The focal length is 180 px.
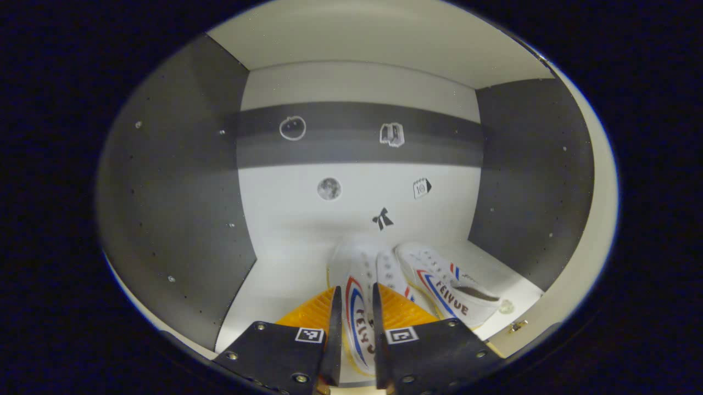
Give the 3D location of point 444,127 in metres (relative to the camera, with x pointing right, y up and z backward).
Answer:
(0.193, 0.172, -0.300)

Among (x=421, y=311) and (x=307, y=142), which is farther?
(x=307, y=142)

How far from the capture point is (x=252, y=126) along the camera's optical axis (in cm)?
25.9

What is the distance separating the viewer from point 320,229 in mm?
336

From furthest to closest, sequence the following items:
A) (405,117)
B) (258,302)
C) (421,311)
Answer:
1. (405,117)
2. (258,302)
3. (421,311)

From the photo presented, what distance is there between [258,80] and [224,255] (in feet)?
1.20

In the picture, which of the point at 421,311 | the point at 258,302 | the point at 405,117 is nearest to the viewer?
the point at 421,311

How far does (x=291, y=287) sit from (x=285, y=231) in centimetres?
12.6

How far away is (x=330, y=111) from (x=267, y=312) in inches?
15.37

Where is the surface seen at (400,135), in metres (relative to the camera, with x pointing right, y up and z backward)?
(0.089, 0.135, -0.298)

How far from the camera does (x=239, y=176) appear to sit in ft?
0.93

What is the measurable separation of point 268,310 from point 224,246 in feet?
0.44

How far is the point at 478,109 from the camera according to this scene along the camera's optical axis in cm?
29.1

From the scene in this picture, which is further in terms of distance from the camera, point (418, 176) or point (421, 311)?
point (418, 176)

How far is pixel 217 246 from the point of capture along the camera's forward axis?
192 mm

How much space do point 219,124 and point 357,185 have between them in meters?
0.27

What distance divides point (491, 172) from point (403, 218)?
0.25 m

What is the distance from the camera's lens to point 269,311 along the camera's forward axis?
7.59 inches

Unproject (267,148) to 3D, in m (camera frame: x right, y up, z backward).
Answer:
(-0.151, 0.105, -0.277)

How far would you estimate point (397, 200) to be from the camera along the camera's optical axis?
0.34 metres

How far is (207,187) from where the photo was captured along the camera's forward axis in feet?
0.59

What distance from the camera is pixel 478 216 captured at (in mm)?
362

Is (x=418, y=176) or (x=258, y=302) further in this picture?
(x=418, y=176)
